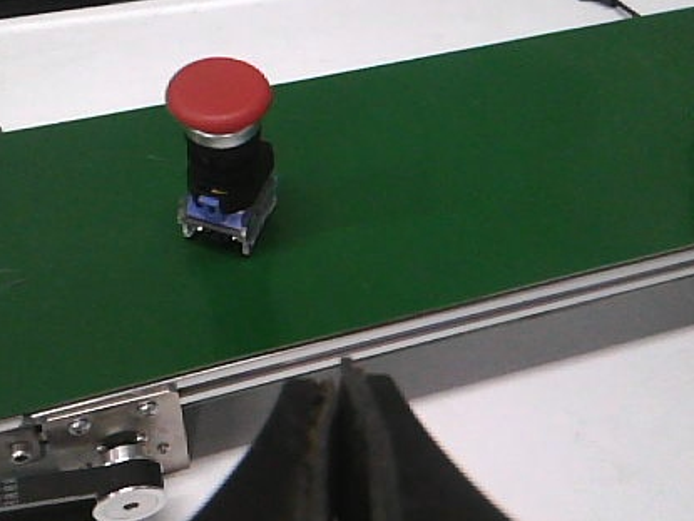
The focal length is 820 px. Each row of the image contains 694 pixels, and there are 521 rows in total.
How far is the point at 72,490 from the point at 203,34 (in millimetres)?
330

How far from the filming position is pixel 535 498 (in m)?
0.355

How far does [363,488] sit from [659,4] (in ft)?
1.836

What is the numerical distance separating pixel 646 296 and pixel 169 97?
0.738ft

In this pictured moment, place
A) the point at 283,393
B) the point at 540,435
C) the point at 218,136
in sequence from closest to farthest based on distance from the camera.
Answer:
1. the point at 283,393
2. the point at 218,136
3. the point at 540,435

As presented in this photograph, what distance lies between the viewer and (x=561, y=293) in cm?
34.6

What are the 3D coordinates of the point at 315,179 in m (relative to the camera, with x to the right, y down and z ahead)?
(-0.014, -0.036, 0.367)

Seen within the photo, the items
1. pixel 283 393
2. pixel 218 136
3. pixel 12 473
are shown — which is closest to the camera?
pixel 283 393

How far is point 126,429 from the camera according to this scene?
314 mm

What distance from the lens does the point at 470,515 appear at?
0.080 m

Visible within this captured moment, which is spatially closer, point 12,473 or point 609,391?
point 12,473

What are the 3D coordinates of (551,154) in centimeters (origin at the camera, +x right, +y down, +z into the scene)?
(9.5, -4.9, 38.2)

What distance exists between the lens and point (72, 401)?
0.976ft

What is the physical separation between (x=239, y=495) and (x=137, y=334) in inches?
9.46

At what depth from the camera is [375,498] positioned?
0.292 ft

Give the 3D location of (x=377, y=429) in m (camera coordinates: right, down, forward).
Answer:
(0.004, 0.021, 0.101)

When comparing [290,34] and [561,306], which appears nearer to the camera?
[561,306]

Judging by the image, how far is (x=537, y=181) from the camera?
0.372 metres

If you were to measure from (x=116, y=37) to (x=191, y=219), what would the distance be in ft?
0.826

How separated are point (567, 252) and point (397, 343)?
8.3 centimetres

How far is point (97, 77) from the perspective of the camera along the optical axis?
1.652 feet

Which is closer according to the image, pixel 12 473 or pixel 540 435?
pixel 12 473

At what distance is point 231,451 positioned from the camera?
1.193ft
